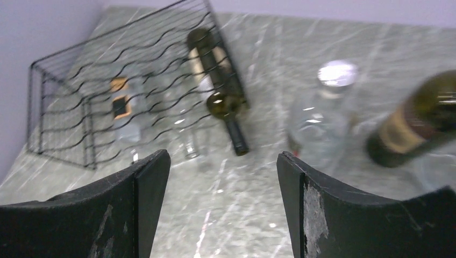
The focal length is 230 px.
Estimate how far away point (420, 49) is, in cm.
48.1
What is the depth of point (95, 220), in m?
0.071
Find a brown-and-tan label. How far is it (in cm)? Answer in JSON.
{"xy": [406, 131], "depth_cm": 29.1}
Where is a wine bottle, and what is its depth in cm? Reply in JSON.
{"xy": [223, 100], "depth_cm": 43.9}
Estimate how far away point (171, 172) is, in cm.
47.6
